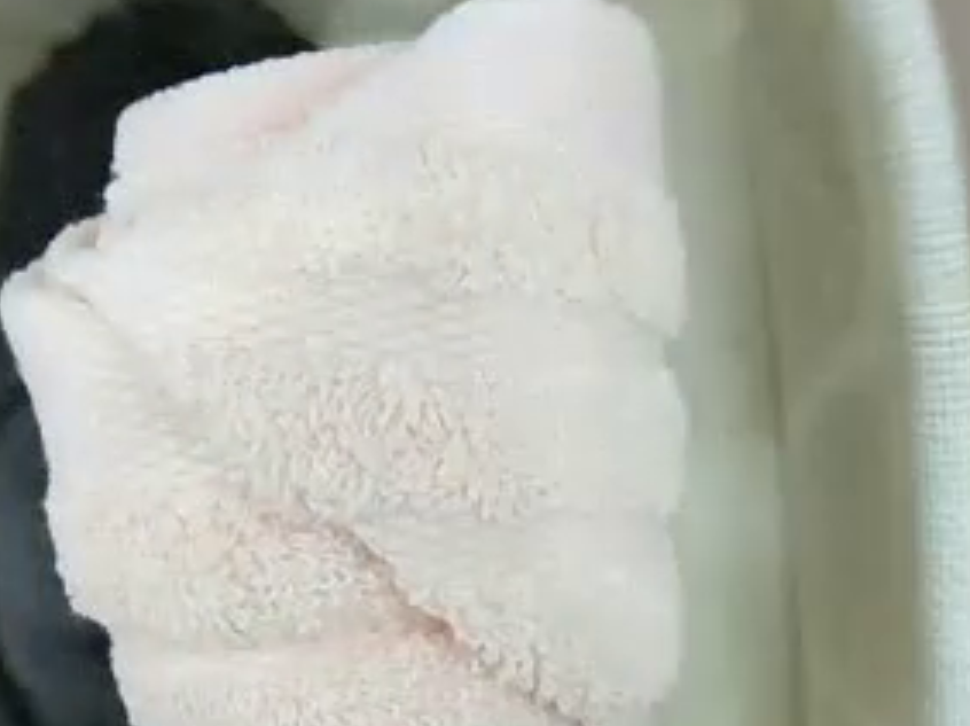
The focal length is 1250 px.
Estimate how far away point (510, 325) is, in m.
0.106
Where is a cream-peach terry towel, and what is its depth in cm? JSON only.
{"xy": [342, 363], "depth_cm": 10.5}
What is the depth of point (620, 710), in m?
0.111
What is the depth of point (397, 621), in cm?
10.9
